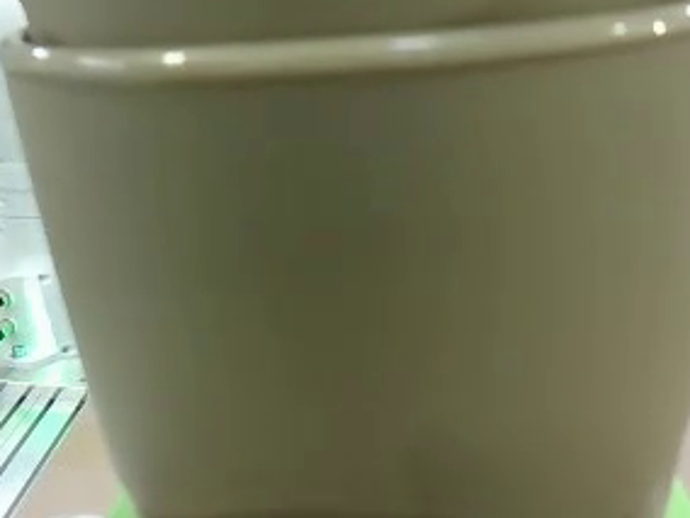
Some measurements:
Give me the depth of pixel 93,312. About 7.8 cm from the camera.
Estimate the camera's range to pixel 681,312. Around 7.6 cm.
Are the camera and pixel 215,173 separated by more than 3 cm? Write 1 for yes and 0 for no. 1
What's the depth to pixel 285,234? Looks like 6.5 cm.
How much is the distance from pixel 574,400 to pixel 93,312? Roughly 4.4 cm.
